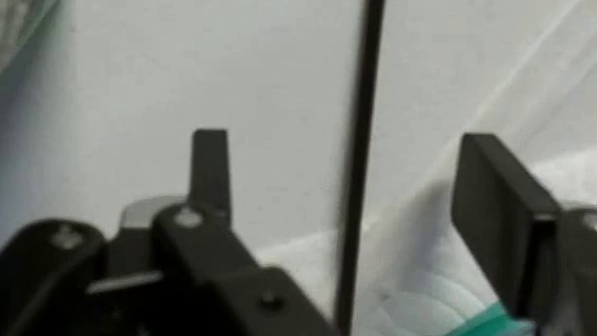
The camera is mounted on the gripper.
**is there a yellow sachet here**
nope

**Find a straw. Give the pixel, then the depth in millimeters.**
(372, 31), 179 millimetres

